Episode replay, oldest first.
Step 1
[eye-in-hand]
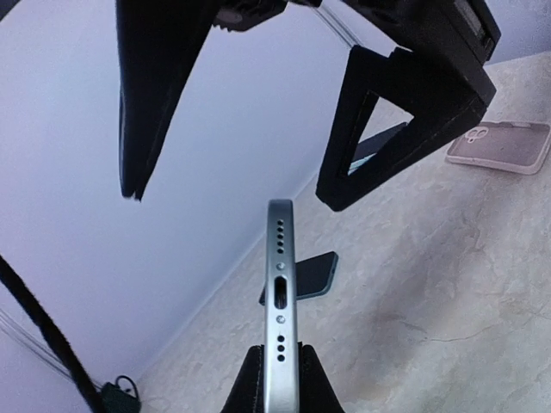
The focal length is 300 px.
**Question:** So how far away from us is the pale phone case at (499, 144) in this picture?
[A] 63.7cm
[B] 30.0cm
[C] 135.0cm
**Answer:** [B]

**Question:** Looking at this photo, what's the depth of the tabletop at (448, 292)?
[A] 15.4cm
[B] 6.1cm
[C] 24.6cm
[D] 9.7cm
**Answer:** [C]

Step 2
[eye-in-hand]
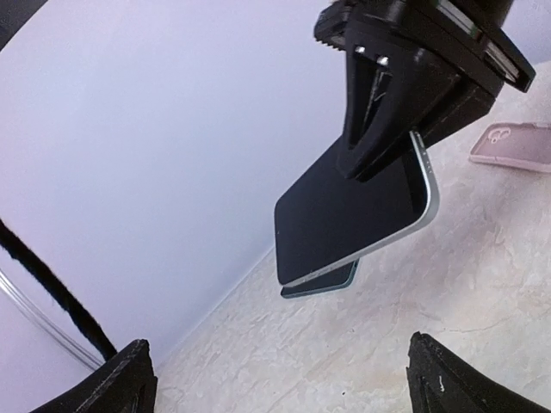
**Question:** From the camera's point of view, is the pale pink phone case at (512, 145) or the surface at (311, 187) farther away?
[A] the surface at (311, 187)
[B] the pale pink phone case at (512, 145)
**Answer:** [B]

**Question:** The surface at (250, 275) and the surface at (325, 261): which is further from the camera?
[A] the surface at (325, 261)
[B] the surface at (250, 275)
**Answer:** [B]

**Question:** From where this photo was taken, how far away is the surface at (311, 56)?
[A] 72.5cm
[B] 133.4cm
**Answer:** [A]

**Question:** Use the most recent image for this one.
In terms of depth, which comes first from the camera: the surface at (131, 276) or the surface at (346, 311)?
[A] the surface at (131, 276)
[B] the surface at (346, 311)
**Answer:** [B]

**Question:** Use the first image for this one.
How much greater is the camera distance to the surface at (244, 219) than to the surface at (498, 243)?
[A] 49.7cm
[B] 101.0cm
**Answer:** [A]

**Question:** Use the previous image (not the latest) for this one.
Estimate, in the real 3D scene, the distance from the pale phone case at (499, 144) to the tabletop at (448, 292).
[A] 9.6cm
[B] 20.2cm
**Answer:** [B]

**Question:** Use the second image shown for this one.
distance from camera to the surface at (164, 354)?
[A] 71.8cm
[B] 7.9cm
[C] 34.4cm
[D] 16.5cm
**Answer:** [A]

